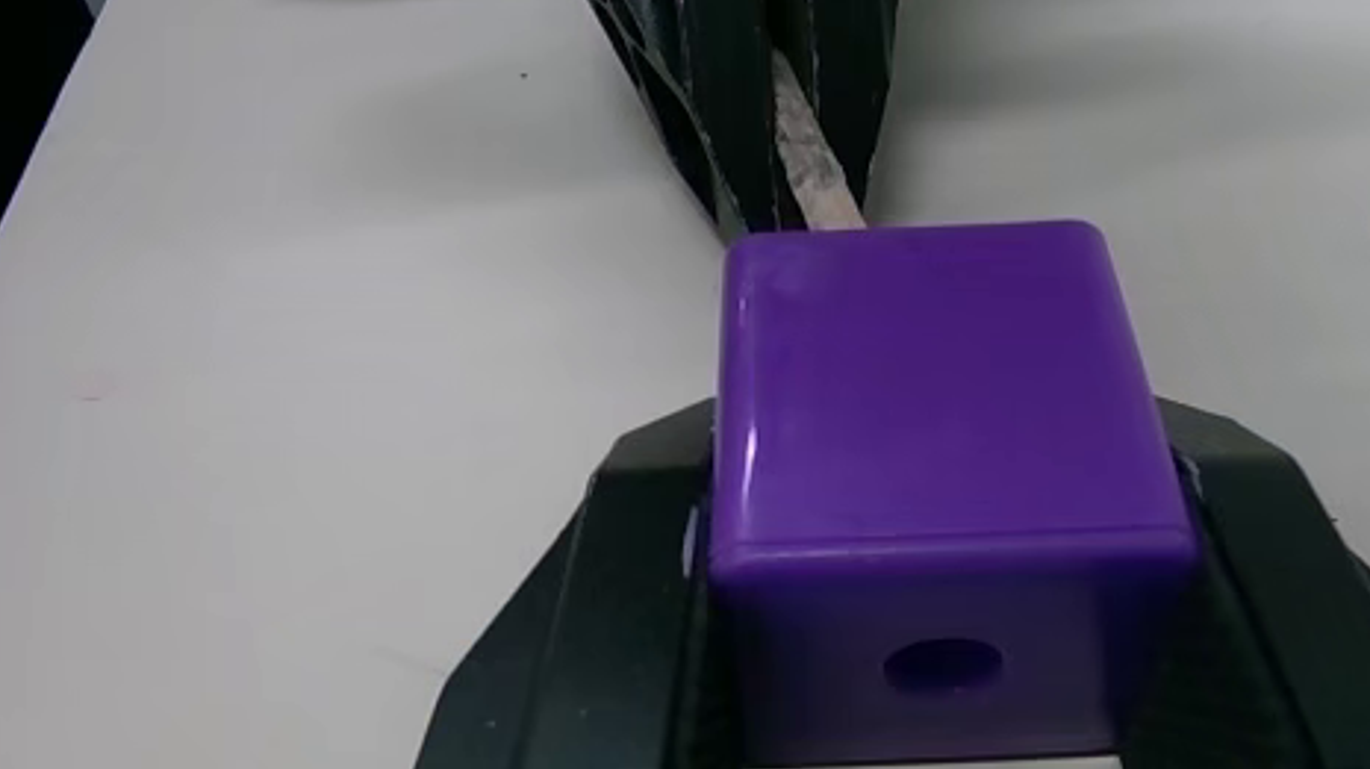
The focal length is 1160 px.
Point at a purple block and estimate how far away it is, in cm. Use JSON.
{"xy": [956, 555], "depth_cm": 6.6}
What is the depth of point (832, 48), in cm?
10.5
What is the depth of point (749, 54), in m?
0.100
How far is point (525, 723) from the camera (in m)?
0.061
